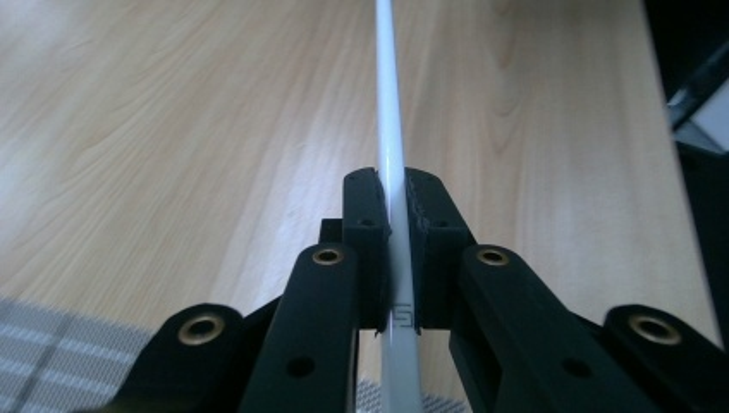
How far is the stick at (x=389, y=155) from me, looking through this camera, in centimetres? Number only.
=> 12.4
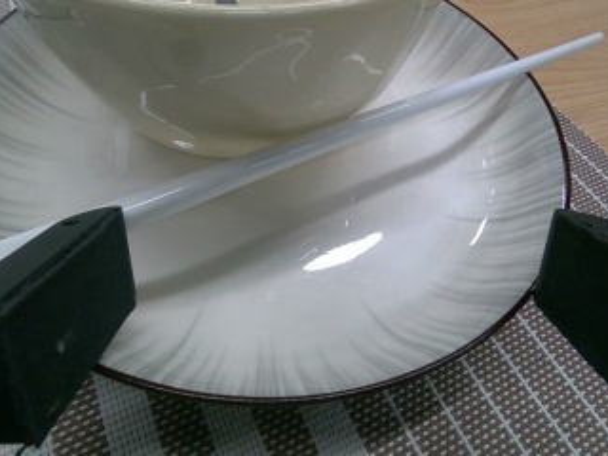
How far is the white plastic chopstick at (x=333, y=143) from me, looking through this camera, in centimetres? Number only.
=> 11.5
